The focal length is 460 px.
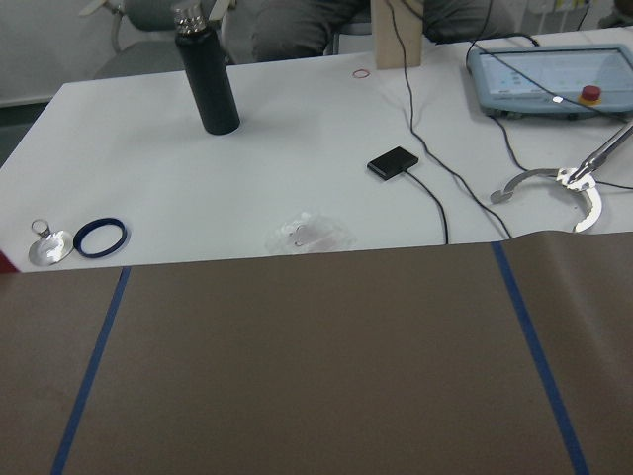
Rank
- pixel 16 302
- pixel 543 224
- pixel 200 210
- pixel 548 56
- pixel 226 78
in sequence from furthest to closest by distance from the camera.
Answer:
pixel 548 56
pixel 226 78
pixel 200 210
pixel 543 224
pixel 16 302

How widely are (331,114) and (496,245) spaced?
1.485 feet

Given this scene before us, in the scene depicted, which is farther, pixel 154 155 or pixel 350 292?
pixel 154 155

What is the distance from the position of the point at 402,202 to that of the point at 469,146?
173mm

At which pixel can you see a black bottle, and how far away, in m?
(206,70), 0.755 m

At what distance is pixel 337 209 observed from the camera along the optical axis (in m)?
0.66

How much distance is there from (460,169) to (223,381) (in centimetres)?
48.1

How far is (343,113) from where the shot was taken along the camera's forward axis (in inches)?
33.02

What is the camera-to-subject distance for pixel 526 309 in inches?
16.81

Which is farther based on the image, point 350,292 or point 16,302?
point 16,302

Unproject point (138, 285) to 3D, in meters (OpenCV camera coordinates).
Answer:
(-0.194, 0.050, 0.501)

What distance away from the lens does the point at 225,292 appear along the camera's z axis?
48.1 centimetres

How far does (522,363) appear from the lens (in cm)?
38.5

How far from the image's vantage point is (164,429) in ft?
1.24

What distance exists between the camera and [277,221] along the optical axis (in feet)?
2.17

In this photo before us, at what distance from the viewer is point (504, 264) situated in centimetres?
46.5

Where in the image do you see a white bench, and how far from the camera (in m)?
(298, 157), 0.763 m

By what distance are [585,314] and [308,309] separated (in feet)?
0.82

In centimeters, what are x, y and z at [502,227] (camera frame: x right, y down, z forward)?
(24.5, -1.6, 60.5)
